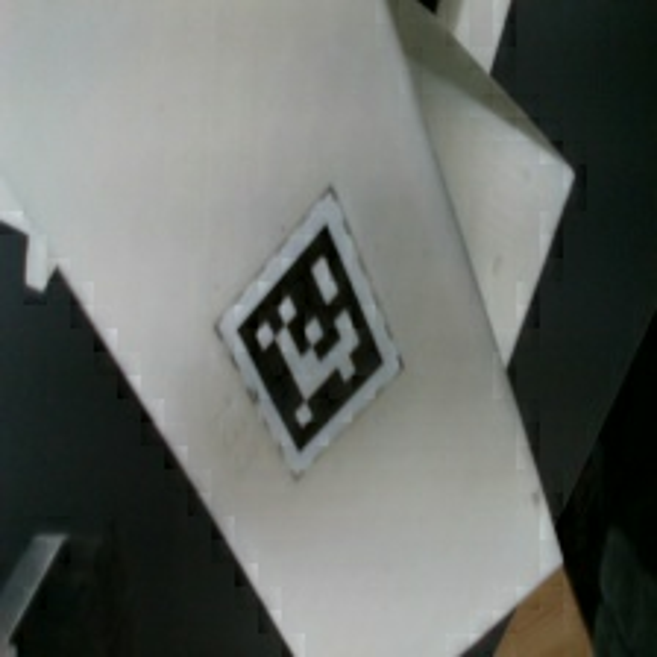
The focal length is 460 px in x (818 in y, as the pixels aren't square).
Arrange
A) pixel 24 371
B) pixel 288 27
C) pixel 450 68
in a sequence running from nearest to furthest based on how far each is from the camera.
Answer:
pixel 288 27 < pixel 450 68 < pixel 24 371

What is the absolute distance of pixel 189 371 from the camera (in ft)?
0.269

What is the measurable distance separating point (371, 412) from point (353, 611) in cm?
2.9

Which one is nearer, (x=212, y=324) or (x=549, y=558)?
(x=212, y=324)

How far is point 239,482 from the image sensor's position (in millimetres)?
89

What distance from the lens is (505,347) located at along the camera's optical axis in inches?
5.00

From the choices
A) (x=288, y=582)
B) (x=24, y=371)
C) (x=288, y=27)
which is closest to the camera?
(x=288, y=27)

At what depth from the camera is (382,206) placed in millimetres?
78

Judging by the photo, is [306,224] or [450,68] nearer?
[306,224]

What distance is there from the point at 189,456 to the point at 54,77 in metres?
0.041

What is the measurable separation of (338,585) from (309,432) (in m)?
0.023

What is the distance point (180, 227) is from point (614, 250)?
28.5cm

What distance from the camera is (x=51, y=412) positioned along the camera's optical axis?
27.5cm

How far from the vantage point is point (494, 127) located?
0.110m

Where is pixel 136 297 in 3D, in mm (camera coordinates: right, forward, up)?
(-33, 77, 2)

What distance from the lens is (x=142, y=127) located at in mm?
71

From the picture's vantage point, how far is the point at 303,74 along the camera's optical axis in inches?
2.80

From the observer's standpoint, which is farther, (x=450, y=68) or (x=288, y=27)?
(x=450, y=68)

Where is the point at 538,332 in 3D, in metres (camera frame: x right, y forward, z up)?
(0.129, 0.291, -0.003)

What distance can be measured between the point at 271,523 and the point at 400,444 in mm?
27

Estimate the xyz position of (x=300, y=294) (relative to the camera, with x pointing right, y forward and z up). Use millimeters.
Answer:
(-6, 80, 3)

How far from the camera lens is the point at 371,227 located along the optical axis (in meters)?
0.079

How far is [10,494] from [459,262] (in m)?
0.312
